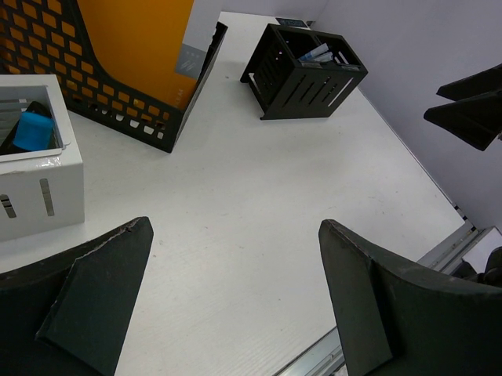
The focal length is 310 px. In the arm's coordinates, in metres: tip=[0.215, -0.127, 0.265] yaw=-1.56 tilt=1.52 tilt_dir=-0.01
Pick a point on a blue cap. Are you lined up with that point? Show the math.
Blue cap: at (35, 127)
Where the gripper would land if lowered vertically: (150, 328)
Offset right in the picture ≈ -0.149 m
Offset up in the picture ≈ 0.136 m
Picture right, in the arm's axes = (cos(yaw), sin(yaw)) = (cos(-1.56), sin(-1.56)) = (0.011, -1.000)
Picture up, in the arm's axes = (-sin(yaw), cos(yaw)) = (1.000, 0.011)
Move = offset right × picture right + offset up × picture up = -0.149 × (0.011, -1.000) + 0.136 × (1.000, 0.011) = (0.134, 0.150) m
New position = tip + move = (0.215, -0.127) + (0.134, 0.150) = (0.349, 0.023) m
Distance to move = √(0.134² + 0.150²) = 0.201 m
Lined up (within 0.02 m)? 0.201 ≥ 0.02, so no
